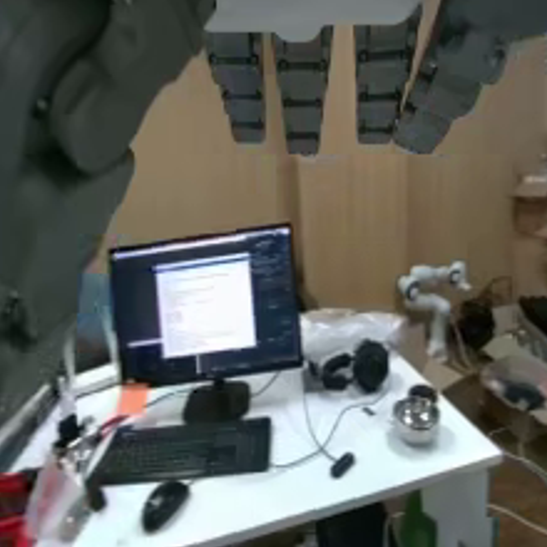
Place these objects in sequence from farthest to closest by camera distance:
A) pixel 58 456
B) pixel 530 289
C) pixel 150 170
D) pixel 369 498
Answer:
1. pixel 530 289
2. pixel 150 170
3. pixel 58 456
4. pixel 369 498

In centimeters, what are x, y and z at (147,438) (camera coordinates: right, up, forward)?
(-34.7, -34.5, 94.6)

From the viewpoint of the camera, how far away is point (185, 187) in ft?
8.846

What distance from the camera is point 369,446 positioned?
837mm

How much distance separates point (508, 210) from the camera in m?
3.084

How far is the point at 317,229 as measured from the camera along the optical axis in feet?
8.607

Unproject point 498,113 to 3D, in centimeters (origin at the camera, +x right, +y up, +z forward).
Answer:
(200.0, 107.6, 296.4)

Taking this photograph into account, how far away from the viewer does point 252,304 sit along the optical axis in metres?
1.023

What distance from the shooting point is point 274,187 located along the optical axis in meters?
2.753

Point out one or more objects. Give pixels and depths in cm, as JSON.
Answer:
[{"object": "desk", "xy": [359, 461], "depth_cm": 79.9}, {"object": "monitor", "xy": [207, 307], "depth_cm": 102.5}, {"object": "metal bowl", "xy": [416, 418], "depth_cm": 83.3}]

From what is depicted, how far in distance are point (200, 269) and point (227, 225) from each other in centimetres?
176.5

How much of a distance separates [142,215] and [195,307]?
6.228ft

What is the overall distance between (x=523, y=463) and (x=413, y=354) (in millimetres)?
726

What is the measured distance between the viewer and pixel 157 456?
0.882 meters

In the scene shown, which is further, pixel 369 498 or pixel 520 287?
pixel 520 287

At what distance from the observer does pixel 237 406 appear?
3.388 feet

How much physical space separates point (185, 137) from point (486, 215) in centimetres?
270.0

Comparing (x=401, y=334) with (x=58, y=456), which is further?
(x=401, y=334)
